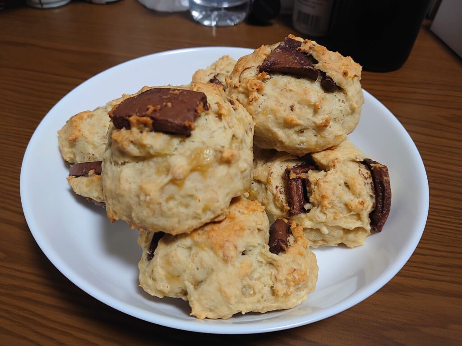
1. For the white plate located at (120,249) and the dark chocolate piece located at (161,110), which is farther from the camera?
the white plate
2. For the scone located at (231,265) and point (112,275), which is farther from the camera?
point (112,275)
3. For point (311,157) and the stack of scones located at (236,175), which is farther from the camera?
point (311,157)
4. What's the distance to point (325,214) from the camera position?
10.3 inches
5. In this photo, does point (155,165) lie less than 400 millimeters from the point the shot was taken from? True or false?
true
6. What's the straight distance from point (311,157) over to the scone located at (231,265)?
3.4 inches
